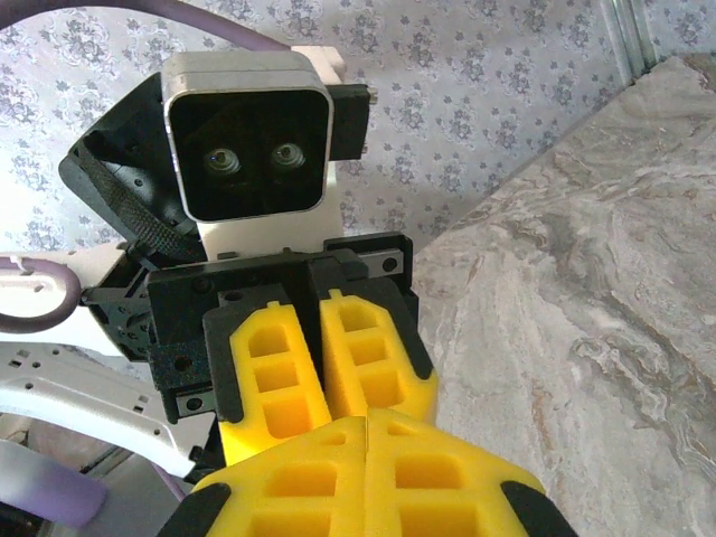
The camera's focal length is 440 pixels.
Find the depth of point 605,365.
About 39.4 cm
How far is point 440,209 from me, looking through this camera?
About 74.7 cm
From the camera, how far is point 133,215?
About 20.2 cm
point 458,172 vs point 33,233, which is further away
Point 458,172
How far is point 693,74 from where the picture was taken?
About 59.6 cm
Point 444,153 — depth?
About 70.5 cm
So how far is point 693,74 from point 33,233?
About 93.3 cm
